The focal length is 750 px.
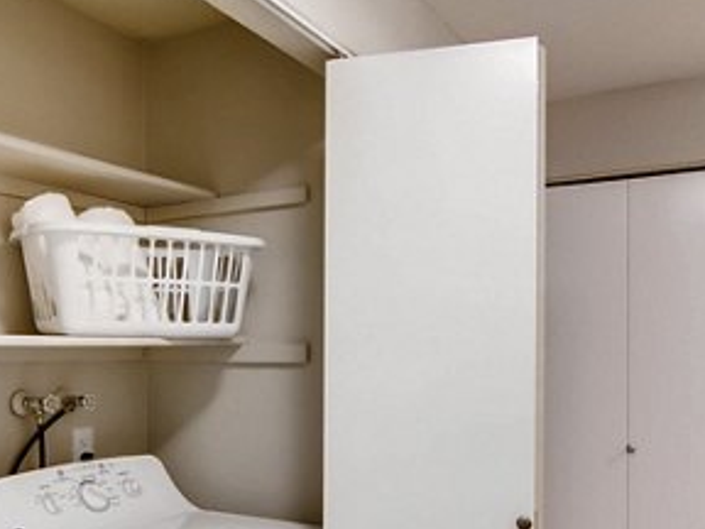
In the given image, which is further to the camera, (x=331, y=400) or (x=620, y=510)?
(x=620, y=510)

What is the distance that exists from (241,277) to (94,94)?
77 cm

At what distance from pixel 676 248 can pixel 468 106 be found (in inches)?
56.9

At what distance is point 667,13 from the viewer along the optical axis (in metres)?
2.34

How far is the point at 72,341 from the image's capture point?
1.58m

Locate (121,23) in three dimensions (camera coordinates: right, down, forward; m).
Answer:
(-0.72, -0.73, 2.34)

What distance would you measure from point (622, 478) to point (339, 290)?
1625 millimetres

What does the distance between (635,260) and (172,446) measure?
5.95 feet

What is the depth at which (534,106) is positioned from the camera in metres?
1.69

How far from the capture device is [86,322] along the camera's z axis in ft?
5.34

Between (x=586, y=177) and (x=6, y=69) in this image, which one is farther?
(x=586, y=177)

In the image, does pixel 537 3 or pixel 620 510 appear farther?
pixel 620 510

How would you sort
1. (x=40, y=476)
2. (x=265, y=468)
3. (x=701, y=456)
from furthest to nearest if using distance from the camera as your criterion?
(x=701, y=456) → (x=265, y=468) → (x=40, y=476)

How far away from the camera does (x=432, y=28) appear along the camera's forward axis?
2.33 m

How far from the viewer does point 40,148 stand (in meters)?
1.66

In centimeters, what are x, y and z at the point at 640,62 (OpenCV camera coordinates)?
(95, -66, 271)

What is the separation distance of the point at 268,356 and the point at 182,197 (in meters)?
0.55

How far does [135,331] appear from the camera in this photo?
170cm

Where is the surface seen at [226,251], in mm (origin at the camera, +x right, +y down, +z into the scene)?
(-340, -31, 1981)

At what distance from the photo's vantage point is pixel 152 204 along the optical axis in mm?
2363

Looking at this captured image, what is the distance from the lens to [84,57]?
7.39 feet

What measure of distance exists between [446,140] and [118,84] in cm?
118

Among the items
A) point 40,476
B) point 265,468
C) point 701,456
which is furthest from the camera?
point 701,456
